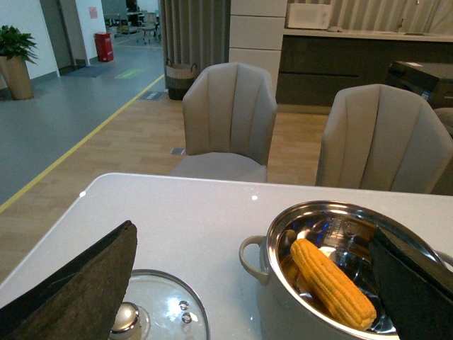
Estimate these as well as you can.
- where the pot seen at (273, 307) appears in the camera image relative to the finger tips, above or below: below
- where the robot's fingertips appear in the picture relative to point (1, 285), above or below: above
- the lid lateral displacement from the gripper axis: left 111 millimeters
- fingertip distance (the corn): 336 millimeters
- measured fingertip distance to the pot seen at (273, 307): 318 millimeters
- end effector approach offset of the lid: 200 millimeters
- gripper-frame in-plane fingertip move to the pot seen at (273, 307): right 54 millimeters, down 271 millimeters
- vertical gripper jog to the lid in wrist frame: down 345 millimeters
